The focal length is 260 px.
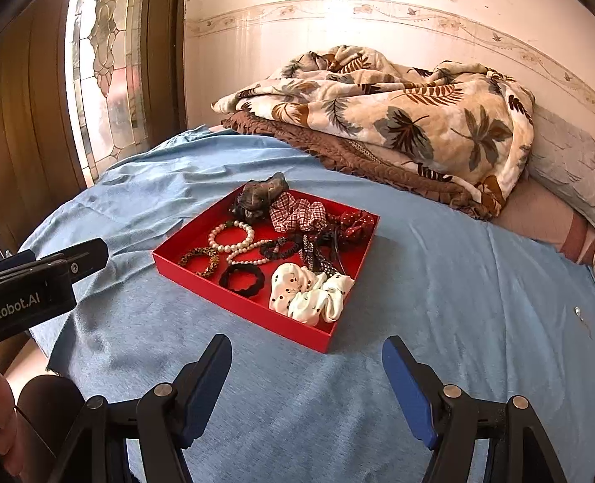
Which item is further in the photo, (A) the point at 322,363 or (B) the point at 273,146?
(B) the point at 273,146

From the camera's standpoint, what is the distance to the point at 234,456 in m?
0.145

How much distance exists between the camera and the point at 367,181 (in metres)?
0.580

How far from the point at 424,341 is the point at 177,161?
675mm

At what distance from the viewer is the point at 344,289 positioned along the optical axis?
0.250 metres

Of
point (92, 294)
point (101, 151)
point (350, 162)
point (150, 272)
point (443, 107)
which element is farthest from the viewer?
point (101, 151)

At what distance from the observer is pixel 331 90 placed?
57.8cm

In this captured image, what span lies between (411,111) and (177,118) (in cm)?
108.6

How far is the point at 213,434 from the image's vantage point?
15.8 cm

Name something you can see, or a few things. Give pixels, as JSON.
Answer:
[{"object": "wall", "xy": [269, 45]}]

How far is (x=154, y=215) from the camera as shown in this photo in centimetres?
40.4

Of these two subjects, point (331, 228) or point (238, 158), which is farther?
point (238, 158)

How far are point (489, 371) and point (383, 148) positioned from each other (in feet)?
1.608

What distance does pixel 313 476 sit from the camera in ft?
0.441

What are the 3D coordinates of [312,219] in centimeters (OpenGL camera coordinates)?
(2.0, 2.9, -34.6)

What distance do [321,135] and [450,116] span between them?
0.318m

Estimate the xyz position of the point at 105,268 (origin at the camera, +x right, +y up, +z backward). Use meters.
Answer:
(-0.260, -0.028, -0.274)

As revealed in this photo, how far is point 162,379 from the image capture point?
0.192 m
